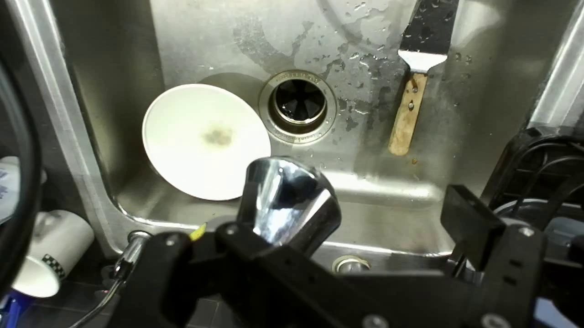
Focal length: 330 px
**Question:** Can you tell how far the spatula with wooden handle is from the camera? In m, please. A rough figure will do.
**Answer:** 0.42

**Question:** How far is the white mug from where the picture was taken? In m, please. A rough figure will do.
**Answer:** 0.43

